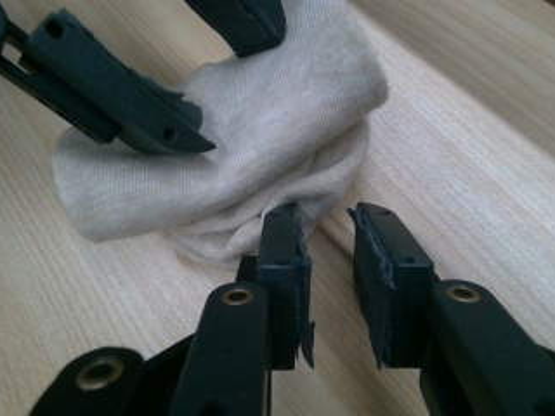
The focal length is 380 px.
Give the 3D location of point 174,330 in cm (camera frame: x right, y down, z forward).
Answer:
(-3.1, 3.7, 11.4)

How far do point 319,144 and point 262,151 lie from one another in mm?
14

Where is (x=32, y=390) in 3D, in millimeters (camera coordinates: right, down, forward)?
(-74, 55, 116)

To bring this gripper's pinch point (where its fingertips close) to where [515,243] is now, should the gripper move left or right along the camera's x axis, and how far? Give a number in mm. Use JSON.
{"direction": "right", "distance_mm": 55}

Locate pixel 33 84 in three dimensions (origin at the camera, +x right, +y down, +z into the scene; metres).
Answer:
(-0.047, -0.024, 0.074)

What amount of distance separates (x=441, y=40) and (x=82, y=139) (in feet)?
0.39

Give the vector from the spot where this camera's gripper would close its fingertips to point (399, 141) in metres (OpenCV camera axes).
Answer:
(0.026, -0.028, 0.008)

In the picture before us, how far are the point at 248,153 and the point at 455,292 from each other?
0.06 metres

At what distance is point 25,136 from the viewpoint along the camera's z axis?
145mm

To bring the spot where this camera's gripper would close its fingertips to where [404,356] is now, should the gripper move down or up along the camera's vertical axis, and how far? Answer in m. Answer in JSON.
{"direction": "down", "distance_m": 0.022}

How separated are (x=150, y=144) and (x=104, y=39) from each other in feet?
0.30

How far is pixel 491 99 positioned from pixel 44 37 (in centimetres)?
12.1

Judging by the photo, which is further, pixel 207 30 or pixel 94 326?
pixel 207 30

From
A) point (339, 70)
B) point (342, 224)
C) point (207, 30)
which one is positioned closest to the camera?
point (339, 70)

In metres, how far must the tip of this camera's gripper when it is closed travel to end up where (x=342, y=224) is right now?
0.007

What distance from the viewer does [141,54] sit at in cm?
14.7

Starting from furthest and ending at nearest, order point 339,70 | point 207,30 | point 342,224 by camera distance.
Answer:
point 207,30, point 342,224, point 339,70

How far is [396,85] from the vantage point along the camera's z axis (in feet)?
0.41

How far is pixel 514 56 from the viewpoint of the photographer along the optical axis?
12.1cm

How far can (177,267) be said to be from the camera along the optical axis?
0.393 ft

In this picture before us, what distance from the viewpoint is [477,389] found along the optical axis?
0.05 m

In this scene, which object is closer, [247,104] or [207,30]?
[247,104]

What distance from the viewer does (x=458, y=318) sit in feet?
0.18

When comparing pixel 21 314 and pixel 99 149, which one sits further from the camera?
pixel 21 314

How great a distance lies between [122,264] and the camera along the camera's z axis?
0.404 feet

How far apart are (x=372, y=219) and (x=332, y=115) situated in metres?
0.03

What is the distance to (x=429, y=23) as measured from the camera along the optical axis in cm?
13.0
